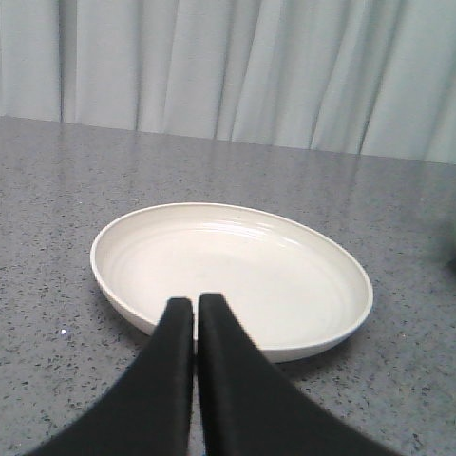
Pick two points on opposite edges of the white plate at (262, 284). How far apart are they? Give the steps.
Real span ≈ 18.8 cm
Opposite edges: (92, 247), (371, 309)
Span in pixels = sqrt((371 - 92)^2 + (309 - 247)^2) = 286 px
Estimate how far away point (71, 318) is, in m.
0.302
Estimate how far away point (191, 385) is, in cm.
8.5
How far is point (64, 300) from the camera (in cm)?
31.9
